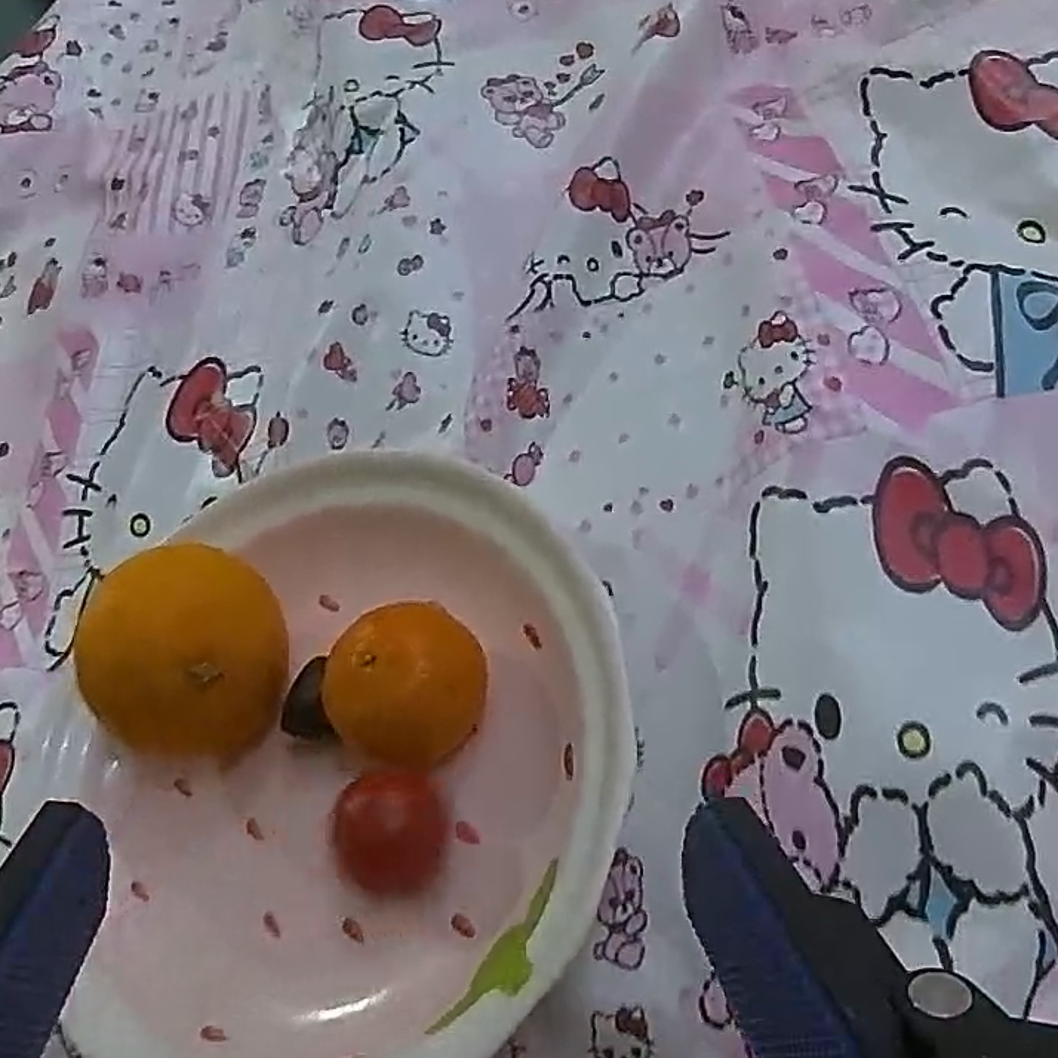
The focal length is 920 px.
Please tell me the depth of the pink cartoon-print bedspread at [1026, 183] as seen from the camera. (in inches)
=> Maybe 7.8in.
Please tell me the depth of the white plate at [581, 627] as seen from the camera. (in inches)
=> Maybe 8.5in.
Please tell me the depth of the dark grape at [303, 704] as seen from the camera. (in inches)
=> Maybe 10.0in.
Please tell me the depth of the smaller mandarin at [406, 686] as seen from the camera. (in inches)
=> Maybe 8.8in.
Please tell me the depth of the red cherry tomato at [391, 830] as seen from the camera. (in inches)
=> Maybe 8.5in.
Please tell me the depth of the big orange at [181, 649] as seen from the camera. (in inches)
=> Maybe 9.6in.
